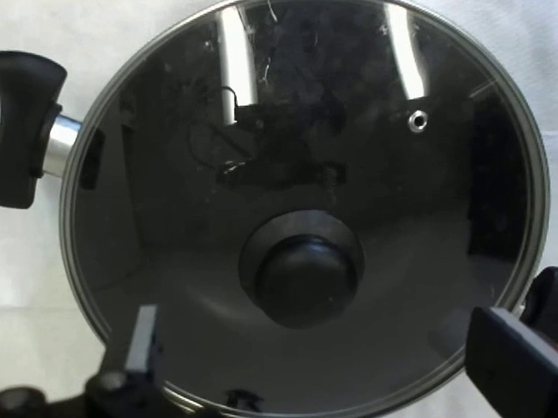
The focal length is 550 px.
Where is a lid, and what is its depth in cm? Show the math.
Pixel: (179, 217)
Opposite edges: (62, 211), (547, 211)
Apparent size = 547 − 62 = 485 px
Real size ≈ 24.6 cm
Distance = focal length × real size / apparent size = 550 × 24.6 / 485 = 27.9 cm
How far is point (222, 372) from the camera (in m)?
0.317
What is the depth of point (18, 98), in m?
0.268
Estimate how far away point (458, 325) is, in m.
0.301
